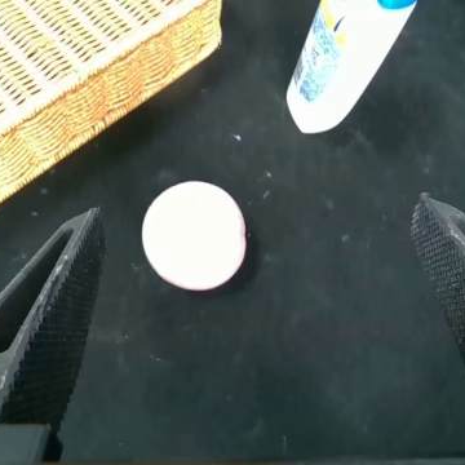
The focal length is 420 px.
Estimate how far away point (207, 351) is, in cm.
27.0
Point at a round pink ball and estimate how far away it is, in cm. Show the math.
Pixel: (193, 234)
Endpoints: (194, 181), (194, 289)
Size in the image = 289 - 181 = 108 px
Real size ≈ 6.7 cm
Distance = focal length × real size / size in the image = 420 × 6.7 / 108 = 26.1 cm
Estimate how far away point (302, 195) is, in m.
0.309
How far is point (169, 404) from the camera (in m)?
0.259
